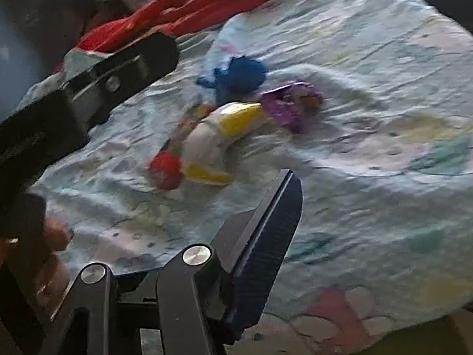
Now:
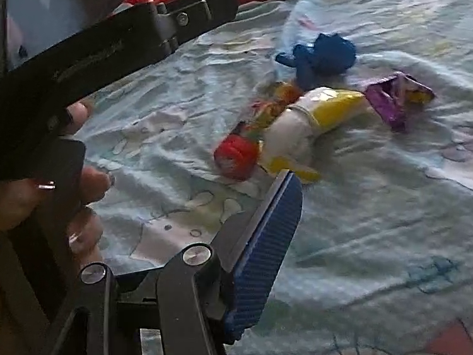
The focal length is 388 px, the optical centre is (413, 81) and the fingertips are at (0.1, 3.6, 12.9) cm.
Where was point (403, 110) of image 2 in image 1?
[299, 114]
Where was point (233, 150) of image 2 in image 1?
[162, 164]
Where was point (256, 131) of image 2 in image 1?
[177, 145]
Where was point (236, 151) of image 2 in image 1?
[164, 165]
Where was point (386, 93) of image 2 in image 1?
[279, 101]
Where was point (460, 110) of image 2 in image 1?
[350, 108]
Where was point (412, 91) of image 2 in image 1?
[305, 97]
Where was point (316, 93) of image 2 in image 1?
[225, 107]
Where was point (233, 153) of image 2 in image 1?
[162, 167]
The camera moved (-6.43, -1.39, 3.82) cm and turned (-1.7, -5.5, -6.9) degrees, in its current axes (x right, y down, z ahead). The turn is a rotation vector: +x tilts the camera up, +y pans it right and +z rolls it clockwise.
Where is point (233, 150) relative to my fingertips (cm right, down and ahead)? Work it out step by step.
Same point in image 1: (162, 164)
Lens distortion: too large to triangulate
Depth ≈ 26.8 cm
Right of the camera ≈ -13.6 cm
Down from the camera ≈ 5.2 cm
Offset = (right, down, depth) - fingertips = (-13.6, 5.2, 26.8) - (0.1, 3.6, 12.9) = (-13.7, 1.6, 13.9) cm
If I closed now, would that point be between the fingertips? no
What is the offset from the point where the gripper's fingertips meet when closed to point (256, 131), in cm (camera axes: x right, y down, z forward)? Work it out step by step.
Same point in image 1: (177, 145)
Lens distortion: too large to triangulate
Depth ≈ 28.6 cm
Right of the camera ≈ -12.4 cm
Down from the camera ≈ 3.9 cm
Offset = (right, down, depth) - fingertips = (-12.4, 3.9, 28.6) - (0.1, 3.6, 12.9) = (-12.5, 0.3, 15.7) cm
If I closed now, would that point be between the fingertips? no
